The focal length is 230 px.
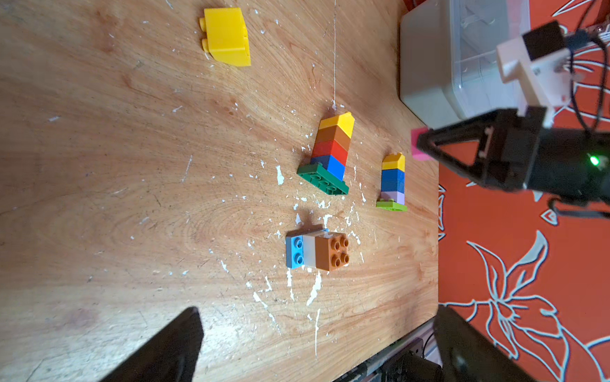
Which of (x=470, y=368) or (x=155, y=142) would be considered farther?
(x=155, y=142)

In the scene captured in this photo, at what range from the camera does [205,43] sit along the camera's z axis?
7.68 inches

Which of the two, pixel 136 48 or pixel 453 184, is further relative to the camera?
pixel 453 184

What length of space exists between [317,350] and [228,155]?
243 mm

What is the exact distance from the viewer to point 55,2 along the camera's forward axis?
140 mm

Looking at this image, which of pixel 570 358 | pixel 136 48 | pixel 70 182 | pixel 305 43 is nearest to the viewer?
pixel 70 182

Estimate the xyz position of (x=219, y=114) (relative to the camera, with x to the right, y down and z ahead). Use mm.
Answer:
(-75, -64, 210)

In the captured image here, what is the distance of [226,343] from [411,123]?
0.553m

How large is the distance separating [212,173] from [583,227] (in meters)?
0.813

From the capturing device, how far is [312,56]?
0.985 feet

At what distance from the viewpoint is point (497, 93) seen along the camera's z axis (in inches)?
17.27

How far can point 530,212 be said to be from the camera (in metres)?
0.593

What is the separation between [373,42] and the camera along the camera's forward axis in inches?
16.76

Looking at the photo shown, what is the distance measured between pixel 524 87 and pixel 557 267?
0.595 meters

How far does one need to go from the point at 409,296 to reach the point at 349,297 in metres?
0.244

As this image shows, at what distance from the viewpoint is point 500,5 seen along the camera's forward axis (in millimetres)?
382

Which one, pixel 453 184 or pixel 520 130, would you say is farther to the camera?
pixel 453 184

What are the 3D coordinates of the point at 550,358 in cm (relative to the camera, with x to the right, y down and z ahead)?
(58.4, 37.1, 53.5)

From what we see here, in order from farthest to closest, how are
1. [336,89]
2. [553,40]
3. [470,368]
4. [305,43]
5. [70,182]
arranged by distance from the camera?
[336,89] > [305,43] > [553,40] > [70,182] > [470,368]

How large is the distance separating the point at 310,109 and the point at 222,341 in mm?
247

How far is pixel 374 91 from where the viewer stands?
1.377 feet

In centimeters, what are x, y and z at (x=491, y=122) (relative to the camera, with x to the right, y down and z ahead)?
(18.5, -6.3, 22.2)

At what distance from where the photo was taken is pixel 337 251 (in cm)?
24.7
